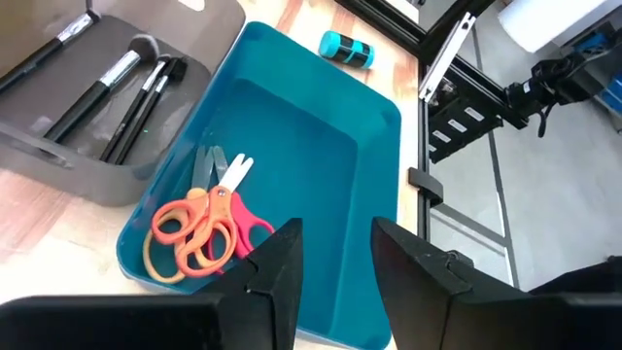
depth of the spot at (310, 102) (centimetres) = 37
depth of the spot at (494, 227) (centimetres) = 195
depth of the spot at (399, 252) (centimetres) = 8
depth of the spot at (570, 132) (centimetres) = 334
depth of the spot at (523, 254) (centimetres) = 195
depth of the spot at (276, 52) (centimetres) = 32
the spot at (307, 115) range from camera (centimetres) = 37
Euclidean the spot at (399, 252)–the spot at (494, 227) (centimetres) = 219
